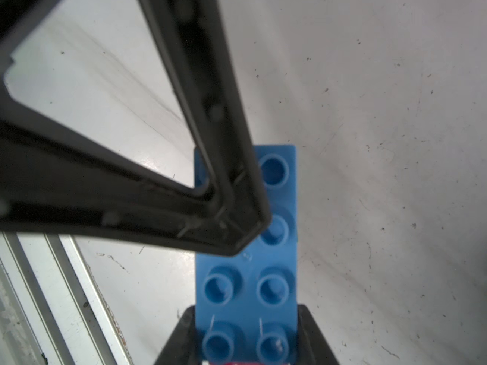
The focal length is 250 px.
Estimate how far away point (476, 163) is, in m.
0.17
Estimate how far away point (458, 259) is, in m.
0.17
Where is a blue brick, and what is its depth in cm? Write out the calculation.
Pixel: (245, 286)
Edge pixels: (195, 256), (296, 256)
Apparent size = 296 - 195 = 101 px
True size ≈ 3.1 cm
Depth = focal length · true size / apparent size = 250 · 3.1 / 101 = 7.7 cm
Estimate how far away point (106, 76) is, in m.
0.18
